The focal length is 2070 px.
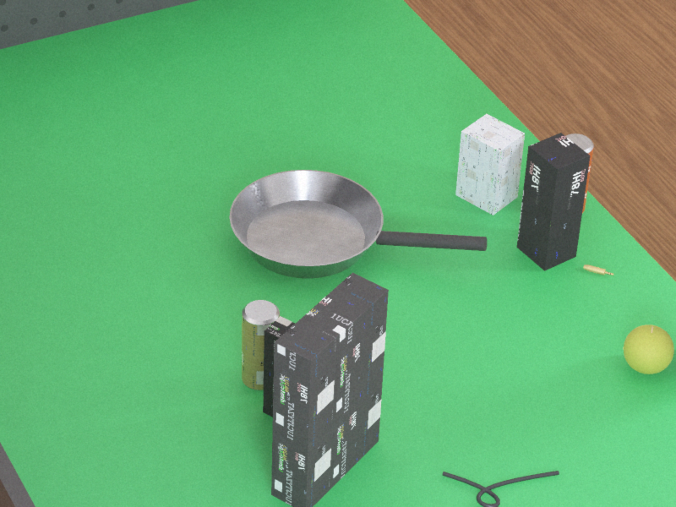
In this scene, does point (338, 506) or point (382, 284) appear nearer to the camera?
point (338, 506)

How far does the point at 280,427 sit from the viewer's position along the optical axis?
2.73 m

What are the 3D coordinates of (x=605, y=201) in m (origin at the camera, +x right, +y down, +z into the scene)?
(0.584, -0.113, 4.519)

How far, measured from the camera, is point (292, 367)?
2649 millimetres

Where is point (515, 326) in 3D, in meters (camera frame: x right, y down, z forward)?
(0.267, 0.110, 3.110)

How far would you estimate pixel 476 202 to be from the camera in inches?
130.94

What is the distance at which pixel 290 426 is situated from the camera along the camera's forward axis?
271.8 centimetres

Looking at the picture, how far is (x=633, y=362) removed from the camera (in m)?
3.01

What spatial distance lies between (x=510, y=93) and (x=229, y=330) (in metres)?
1.89

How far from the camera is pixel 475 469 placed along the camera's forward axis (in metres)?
2.88

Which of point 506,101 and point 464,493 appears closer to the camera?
point 464,493

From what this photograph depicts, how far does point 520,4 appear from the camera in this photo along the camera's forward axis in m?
5.12

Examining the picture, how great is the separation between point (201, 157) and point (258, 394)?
57.0cm

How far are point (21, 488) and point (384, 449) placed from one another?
0.74 meters

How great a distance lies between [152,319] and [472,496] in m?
0.58

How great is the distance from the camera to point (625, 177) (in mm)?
4587

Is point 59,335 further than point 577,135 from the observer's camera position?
No
